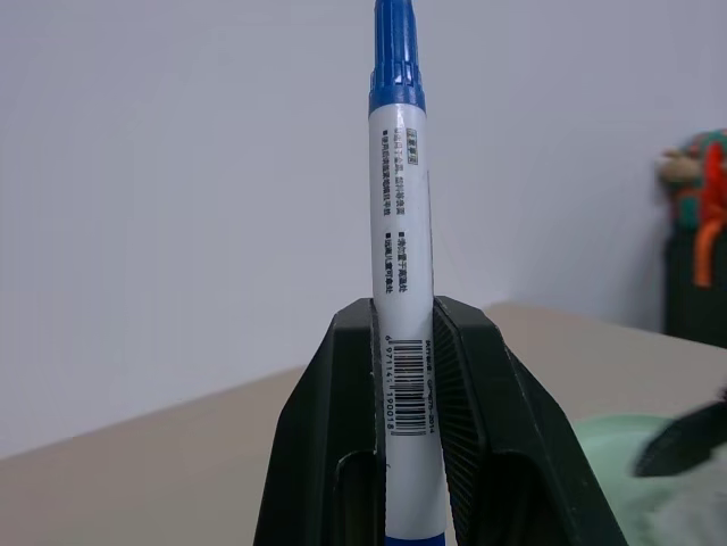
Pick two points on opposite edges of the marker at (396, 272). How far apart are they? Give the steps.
True size ≈ 1.2 cm
Edges: (372, 274), (431, 271)
Apparent size = sqrt((431 - 372)^2 + (274 - 271)^2) = 59 px
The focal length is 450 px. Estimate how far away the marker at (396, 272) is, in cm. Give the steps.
Distance = focal length * true size / apparent size = 450 * 1.2 / 59 = 9.2 cm
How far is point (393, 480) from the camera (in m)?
0.086
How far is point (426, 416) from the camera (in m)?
0.086
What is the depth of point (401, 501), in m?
0.086
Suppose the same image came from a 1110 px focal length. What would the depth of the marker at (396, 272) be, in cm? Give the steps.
Distance = focal length * true size / apparent size = 1110 * 1.2 / 59 = 22.6 cm
